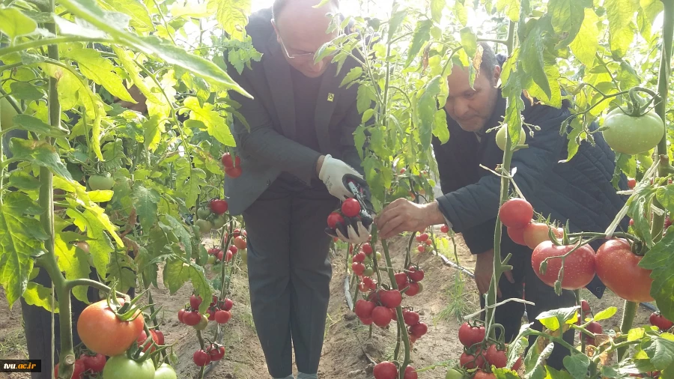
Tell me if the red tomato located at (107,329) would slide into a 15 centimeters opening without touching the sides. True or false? true
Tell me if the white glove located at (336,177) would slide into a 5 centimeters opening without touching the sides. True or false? false
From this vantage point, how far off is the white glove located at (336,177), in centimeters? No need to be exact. 185 centimeters
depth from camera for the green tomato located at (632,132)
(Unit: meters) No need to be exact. 0.89 meters
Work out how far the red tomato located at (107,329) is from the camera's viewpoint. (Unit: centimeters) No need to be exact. 90 centimeters
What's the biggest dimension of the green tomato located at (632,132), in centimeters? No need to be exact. 8 centimeters
